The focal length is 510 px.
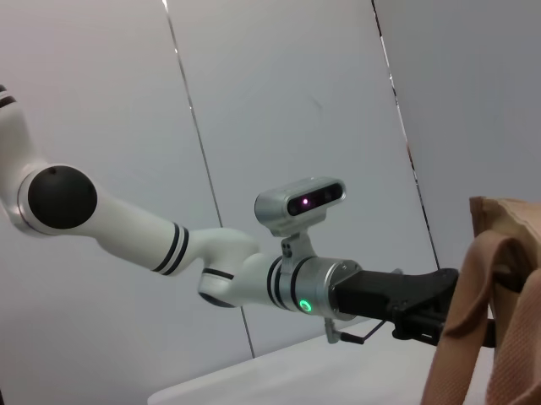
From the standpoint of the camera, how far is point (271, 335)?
95.3cm

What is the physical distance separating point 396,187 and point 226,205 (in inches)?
13.75

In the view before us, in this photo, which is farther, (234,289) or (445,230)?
(445,230)

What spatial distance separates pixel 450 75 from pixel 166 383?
72.3 centimetres

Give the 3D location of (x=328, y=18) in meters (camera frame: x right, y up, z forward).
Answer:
(0.102, 0.366, 1.016)

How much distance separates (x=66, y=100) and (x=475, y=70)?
0.679m

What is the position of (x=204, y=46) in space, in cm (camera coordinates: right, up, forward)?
(-13.3, 29.0, 94.7)

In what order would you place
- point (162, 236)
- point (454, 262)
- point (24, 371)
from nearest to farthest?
point (162, 236) → point (24, 371) → point (454, 262)

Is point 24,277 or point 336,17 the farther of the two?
point 336,17

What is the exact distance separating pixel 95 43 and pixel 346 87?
472mm

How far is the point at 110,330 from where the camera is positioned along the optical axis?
2.862ft

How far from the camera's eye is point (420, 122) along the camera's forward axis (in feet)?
3.247

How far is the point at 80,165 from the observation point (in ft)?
2.882

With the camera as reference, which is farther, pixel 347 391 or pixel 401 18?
pixel 401 18

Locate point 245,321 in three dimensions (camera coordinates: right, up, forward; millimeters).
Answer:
(-57, -216, 941)

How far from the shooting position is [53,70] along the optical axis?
876 mm

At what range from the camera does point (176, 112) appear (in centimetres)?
92.8

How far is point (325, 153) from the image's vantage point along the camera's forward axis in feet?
3.281

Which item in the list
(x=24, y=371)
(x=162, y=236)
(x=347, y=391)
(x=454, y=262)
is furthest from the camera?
(x=454, y=262)

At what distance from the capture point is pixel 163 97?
92.3cm

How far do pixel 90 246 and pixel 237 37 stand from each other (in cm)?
46.5

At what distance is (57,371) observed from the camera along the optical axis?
0.844 metres

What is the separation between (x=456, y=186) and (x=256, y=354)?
0.478 meters
